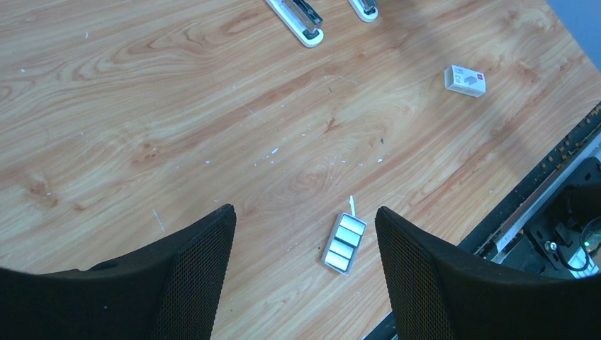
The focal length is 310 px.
Is the gripper currently to the right of the staples at <344, 244>, so that it must move left? (yes/no)
Answer:
no
Estimate the camera's range to the staples at <344, 244>. Answer in centimeters. Roughly is fine. Leave out the unit.
Answer:
32
